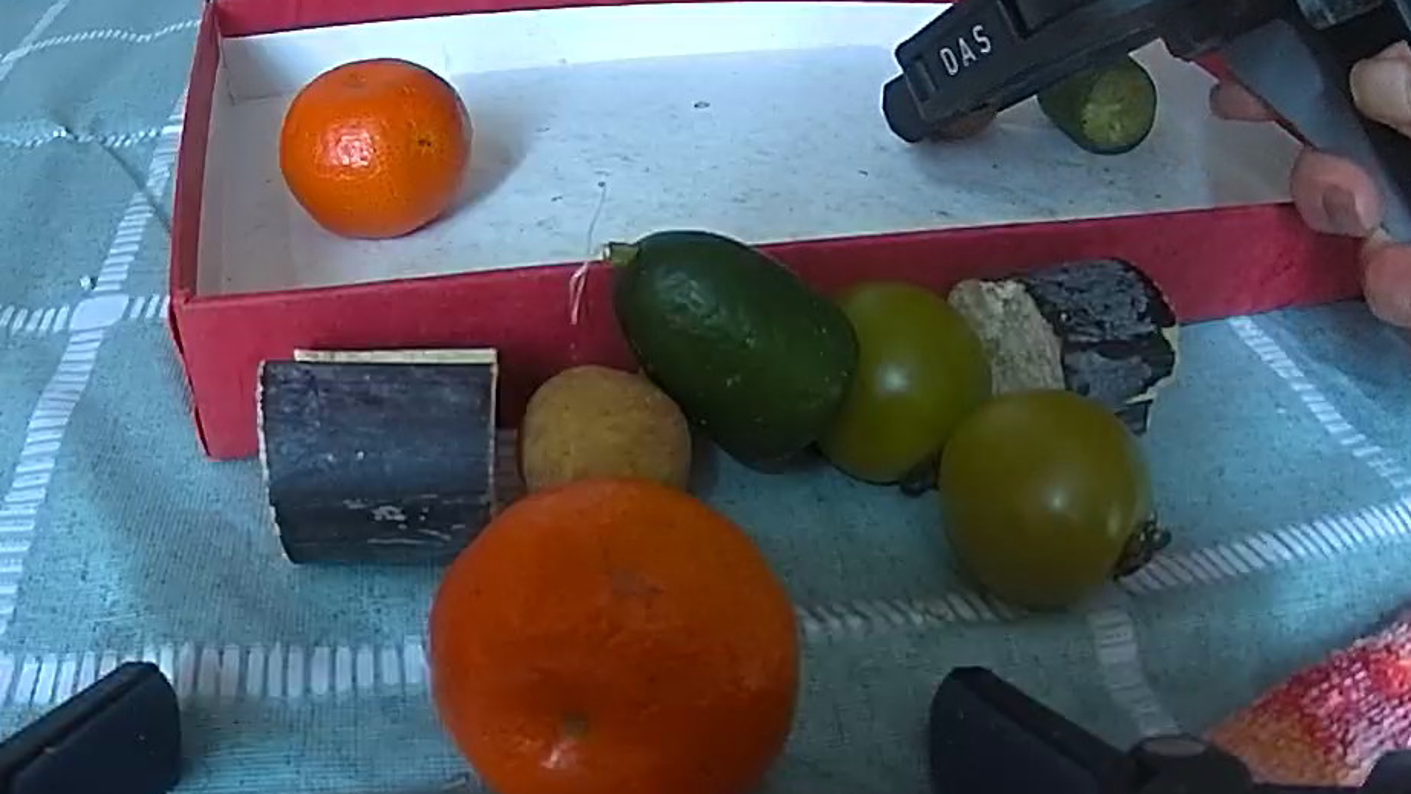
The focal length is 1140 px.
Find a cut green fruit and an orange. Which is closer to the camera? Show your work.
Cut green fruit: pixel (753, 355), depth ≈ 17.2 cm
Orange: pixel (617, 638), depth ≈ 12.3 cm
Depths: 12.3 < 17.2
Closer: orange
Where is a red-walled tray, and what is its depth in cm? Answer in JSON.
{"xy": [710, 86], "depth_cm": 33.8}
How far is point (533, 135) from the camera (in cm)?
30.8
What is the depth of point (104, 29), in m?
0.410
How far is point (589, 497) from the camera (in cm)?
13.5
